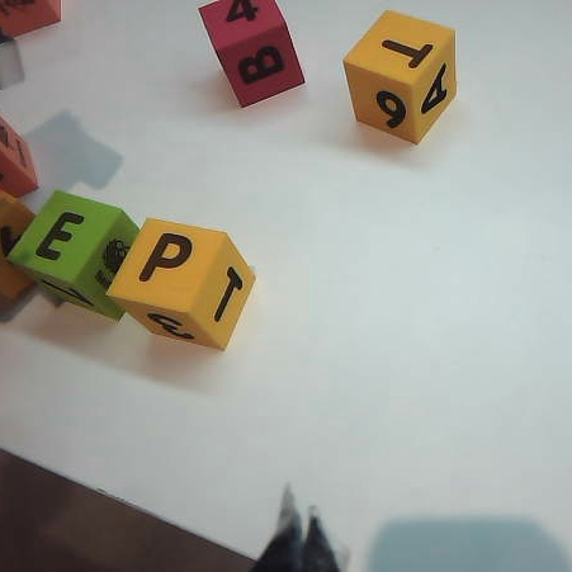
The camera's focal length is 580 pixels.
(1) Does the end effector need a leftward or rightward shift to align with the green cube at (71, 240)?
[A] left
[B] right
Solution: [A] left
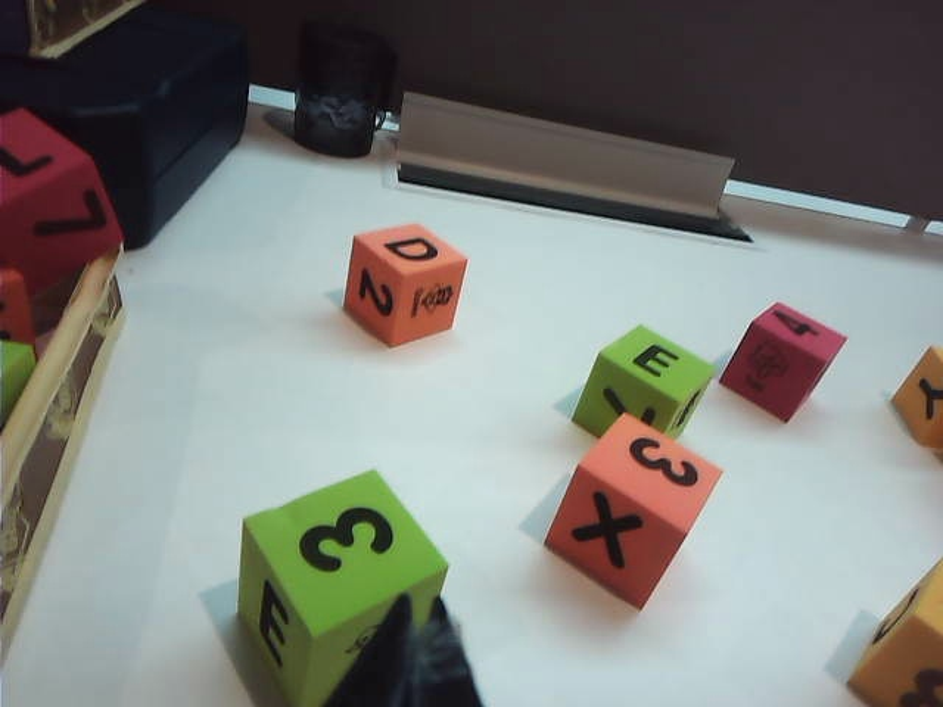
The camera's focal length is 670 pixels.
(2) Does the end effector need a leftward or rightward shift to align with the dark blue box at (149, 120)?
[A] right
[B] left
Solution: [B] left
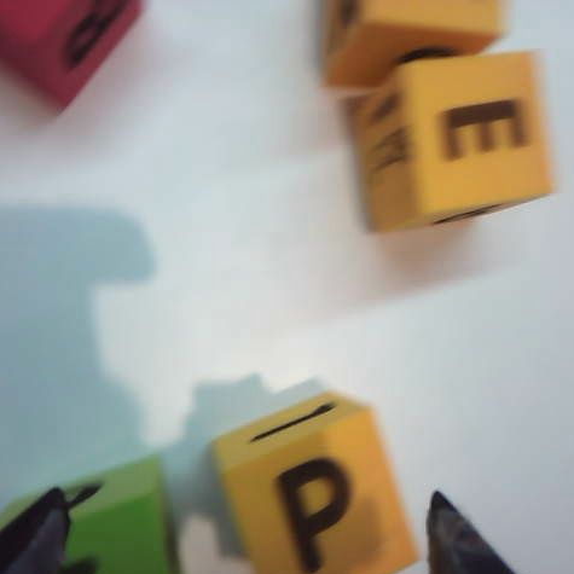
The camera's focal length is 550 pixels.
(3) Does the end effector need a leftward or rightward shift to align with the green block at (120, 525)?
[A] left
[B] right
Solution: [A] left
